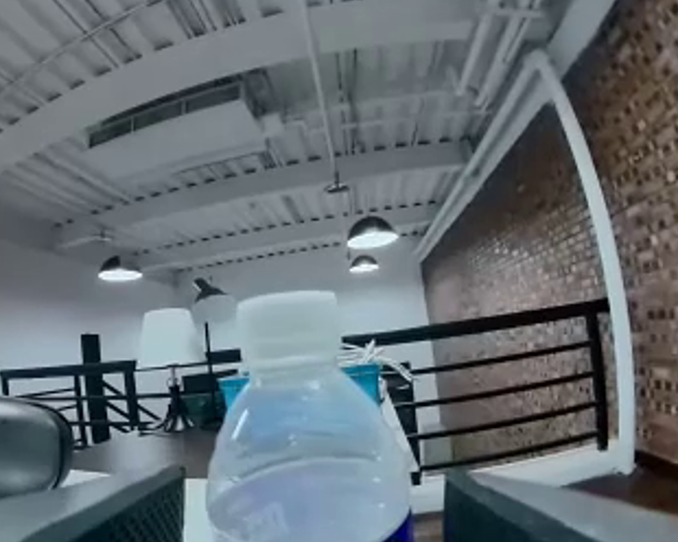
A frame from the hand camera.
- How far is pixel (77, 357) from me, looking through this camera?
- 356 cm
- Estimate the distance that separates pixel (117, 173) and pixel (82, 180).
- 91 cm
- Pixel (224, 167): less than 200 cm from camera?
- no
